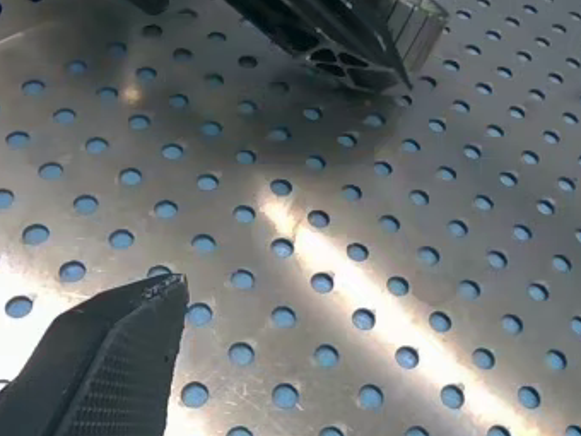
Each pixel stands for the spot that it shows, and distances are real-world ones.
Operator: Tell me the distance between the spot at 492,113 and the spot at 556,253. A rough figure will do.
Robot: about 6 centimeters
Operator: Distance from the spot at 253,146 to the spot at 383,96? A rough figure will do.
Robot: about 5 centimeters
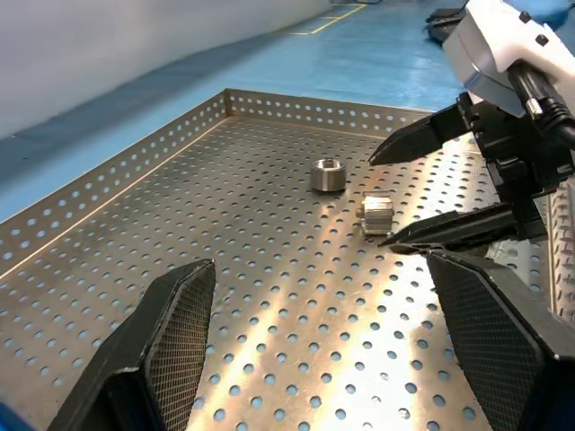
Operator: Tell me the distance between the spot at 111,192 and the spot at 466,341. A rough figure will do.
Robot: about 37 centimeters
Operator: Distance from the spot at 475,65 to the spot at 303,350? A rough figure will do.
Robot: about 18 centimeters
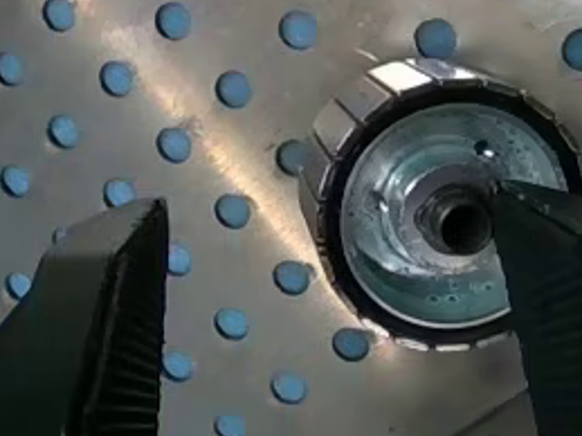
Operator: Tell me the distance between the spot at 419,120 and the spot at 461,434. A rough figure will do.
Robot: about 6 centimeters
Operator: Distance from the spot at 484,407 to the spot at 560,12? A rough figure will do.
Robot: about 7 centimeters
